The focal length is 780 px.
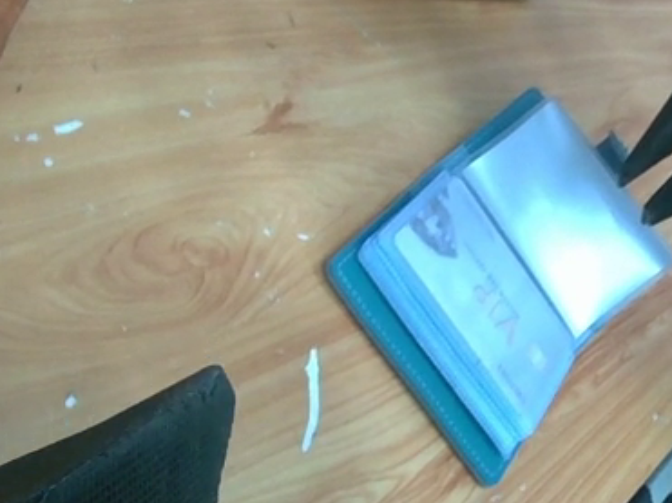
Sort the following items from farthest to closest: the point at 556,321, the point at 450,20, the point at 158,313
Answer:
1. the point at 450,20
2. the point at 556,321
3. the point at 158,313

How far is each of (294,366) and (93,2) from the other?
12.7cm

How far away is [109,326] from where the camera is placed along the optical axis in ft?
0.73

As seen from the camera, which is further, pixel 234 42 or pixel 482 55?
pixel 482 55

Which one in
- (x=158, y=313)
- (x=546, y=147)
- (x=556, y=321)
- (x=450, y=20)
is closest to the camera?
(x=158, y=313)

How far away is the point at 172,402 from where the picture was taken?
126mm

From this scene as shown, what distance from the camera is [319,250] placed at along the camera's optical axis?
276 mm

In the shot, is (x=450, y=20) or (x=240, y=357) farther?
(x=450, y=20)

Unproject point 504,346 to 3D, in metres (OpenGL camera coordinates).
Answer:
(0.064, -0.036, -0.292)

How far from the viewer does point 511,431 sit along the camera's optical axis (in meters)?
0.28

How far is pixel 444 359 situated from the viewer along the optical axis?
0.28 metres

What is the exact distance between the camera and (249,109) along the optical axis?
280mm

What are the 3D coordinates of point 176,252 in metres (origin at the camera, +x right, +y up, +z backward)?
(-0.046, -0.001, -0.243)

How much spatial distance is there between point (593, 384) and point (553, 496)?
64 millimetres

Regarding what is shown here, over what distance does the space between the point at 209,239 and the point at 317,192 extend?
50 millimetres

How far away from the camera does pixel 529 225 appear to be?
0.33 meters

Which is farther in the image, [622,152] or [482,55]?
[482,55]

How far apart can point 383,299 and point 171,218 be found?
0.250ft

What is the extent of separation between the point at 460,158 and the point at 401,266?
73 mm

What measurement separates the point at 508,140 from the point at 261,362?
0.16 m

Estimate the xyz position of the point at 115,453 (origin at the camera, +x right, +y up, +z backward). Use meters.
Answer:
(-0.028, -0.026, -0.104)

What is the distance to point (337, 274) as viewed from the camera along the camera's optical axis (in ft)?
0.88

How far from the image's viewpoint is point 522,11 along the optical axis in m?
0.42
